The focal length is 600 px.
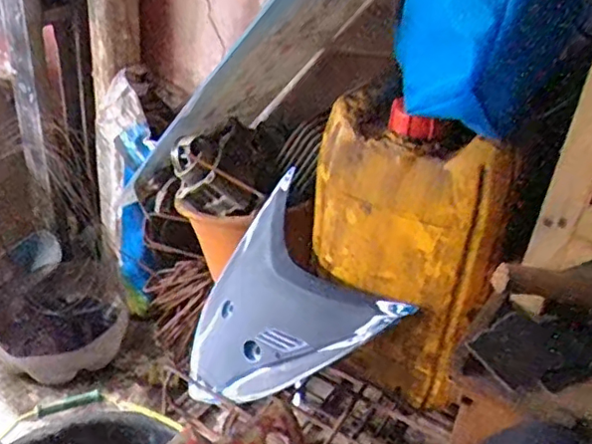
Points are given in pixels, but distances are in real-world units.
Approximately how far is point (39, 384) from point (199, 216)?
1.387 ft

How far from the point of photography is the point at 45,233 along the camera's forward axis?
126.2 centimetres

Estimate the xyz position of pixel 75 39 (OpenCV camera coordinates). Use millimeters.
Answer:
(-447, -370, 1185)

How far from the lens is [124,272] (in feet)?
3.820

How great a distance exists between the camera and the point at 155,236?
44.83 inches

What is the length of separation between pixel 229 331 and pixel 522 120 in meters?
0.453

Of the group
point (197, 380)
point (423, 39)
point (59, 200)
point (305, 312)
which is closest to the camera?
point (423, 39)

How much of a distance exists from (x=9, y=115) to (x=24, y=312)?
18.03 inches

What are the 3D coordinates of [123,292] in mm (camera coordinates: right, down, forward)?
(-349, 142, 1193)

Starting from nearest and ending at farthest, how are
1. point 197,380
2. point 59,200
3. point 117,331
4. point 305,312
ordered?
1. point 305,312
2. point 197,380
3. point 117,331
4. point 59,200

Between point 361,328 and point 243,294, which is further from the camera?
point 243,294

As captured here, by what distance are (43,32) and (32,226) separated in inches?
15.96

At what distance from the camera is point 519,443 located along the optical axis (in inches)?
20.93

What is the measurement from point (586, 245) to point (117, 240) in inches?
33.92

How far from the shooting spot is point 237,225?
92.1cm

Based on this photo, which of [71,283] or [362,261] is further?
[71,283]

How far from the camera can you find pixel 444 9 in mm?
594

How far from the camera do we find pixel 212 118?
2.942 feet

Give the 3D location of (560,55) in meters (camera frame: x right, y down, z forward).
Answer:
(0.198, -0.125, 0.464)

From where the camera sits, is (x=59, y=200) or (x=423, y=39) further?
(x=59, y=200)

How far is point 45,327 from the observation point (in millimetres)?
1145

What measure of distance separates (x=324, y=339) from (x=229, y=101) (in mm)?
398

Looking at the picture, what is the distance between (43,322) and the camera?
1145 millimetres
